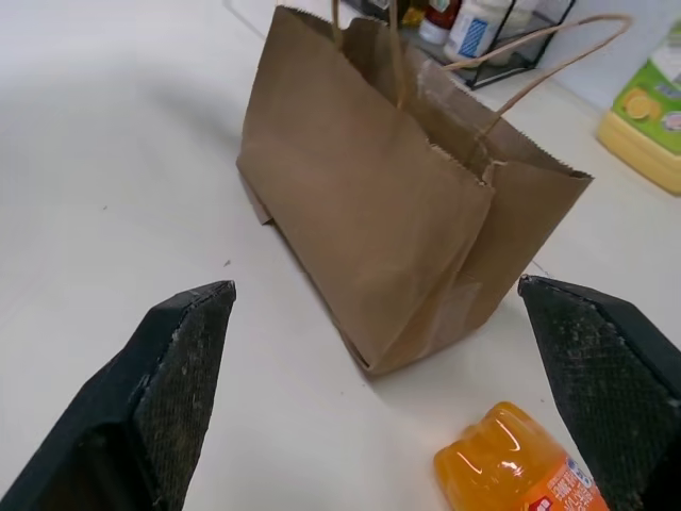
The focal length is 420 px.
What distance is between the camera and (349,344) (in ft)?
0.864

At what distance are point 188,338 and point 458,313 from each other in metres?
0.197

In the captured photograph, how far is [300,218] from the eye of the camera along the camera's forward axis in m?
0.276

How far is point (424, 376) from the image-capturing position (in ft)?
0.849

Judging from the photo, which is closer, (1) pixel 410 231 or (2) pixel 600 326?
(2) pixel 600 326

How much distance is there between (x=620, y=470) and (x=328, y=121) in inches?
8.58

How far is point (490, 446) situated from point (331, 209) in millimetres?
152

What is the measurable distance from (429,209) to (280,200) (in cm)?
12.9

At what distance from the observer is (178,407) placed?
68 millimetres

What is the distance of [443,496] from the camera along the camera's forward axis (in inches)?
8.28

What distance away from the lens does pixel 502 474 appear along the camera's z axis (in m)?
0.199

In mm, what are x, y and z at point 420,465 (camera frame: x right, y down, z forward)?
(45, 110, 220)

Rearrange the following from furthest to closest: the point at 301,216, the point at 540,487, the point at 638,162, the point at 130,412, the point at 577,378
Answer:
the point at 638,162 → the point at 301,216 → the point at 540,487 → the point at 577,378 → the point at 130,412

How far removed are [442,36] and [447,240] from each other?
1.795ft

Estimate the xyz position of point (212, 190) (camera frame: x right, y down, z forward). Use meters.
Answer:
(-0.095, -0.052, 0.326)

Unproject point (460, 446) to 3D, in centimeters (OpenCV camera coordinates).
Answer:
(6.5, 9.8, 21.6)

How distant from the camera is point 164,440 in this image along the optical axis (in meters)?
0.064

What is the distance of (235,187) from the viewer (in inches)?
13.11

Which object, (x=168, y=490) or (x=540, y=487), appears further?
(x=540, y=487)

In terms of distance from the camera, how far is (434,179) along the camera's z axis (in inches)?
7.45

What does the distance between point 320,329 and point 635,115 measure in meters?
0.494

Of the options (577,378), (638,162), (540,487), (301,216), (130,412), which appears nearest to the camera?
(130,412)

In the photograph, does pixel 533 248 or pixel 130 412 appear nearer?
pixel 130 412
